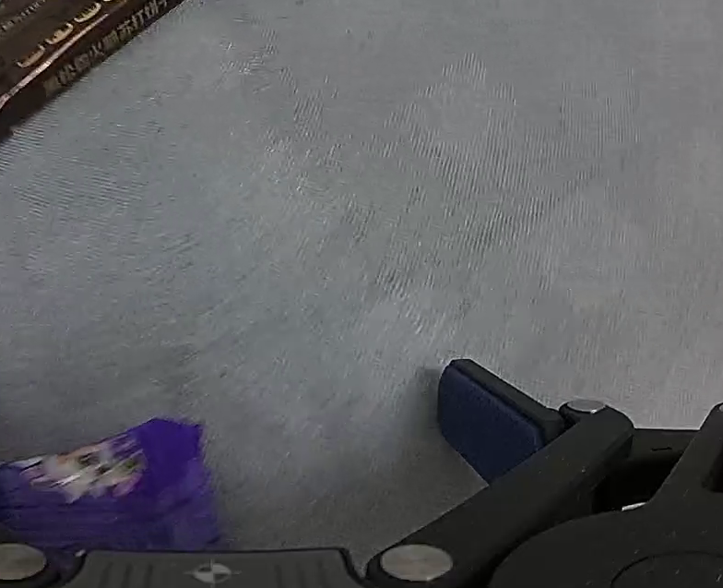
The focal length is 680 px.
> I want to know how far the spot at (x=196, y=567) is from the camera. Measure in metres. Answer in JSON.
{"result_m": 0.06}
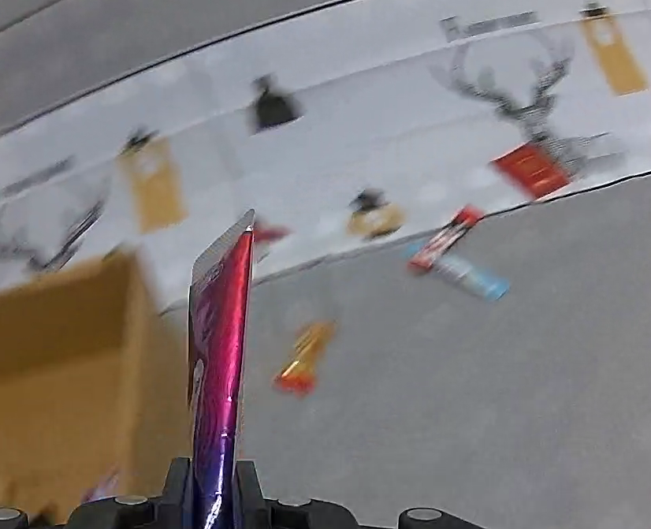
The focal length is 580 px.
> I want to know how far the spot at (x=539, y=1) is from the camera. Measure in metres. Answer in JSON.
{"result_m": 0.66}
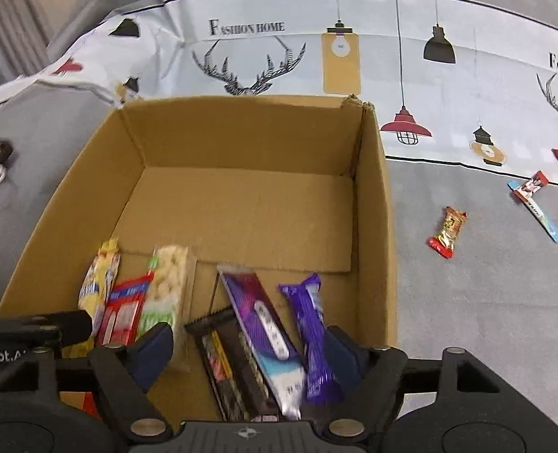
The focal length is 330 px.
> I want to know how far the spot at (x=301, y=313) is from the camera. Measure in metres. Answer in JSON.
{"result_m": 0.26}
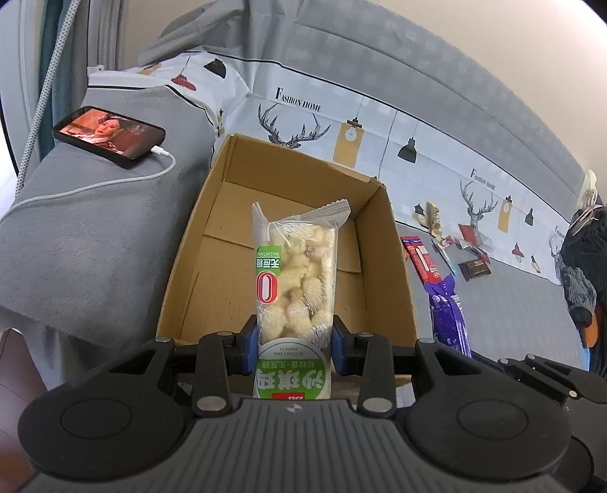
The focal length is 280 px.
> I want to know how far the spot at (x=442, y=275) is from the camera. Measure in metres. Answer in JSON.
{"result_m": 0.58}
